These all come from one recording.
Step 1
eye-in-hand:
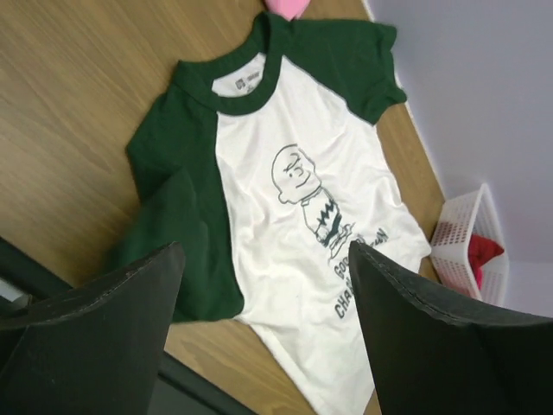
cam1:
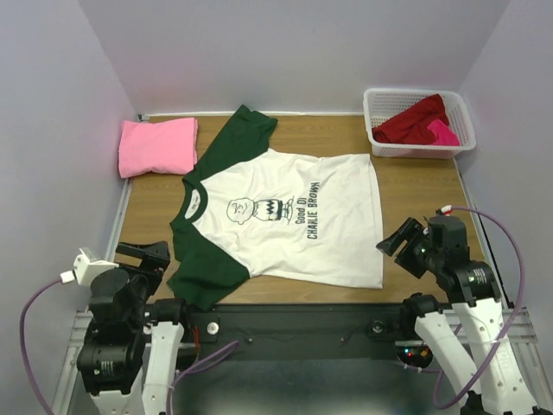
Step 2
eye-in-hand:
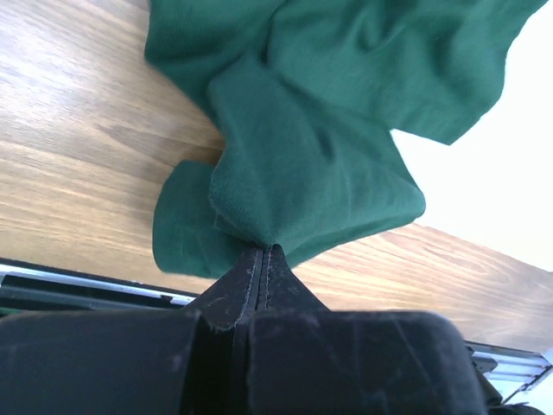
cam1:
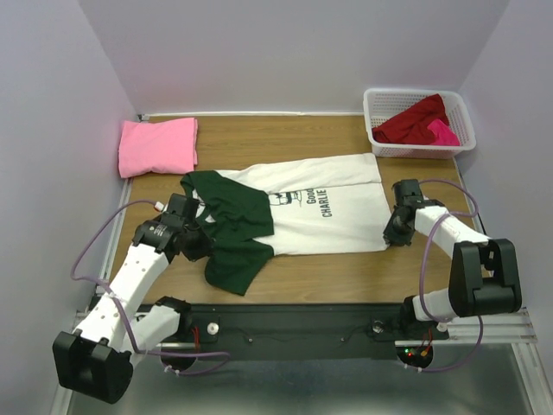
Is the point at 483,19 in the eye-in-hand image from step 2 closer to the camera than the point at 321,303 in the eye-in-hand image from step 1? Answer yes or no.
no
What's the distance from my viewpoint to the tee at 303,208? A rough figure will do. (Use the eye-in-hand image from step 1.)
52 cm
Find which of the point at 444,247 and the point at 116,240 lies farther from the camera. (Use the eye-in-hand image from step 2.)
the point at 444,247
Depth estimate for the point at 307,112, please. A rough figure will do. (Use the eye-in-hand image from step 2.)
22 cm
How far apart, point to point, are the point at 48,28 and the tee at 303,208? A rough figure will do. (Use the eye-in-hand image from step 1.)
36 cm
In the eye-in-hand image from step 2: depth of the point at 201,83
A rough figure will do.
19 cm
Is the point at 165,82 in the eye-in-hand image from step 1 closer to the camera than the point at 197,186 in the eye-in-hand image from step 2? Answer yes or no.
no
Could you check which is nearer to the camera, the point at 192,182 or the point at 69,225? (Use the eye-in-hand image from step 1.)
the point at 69,225
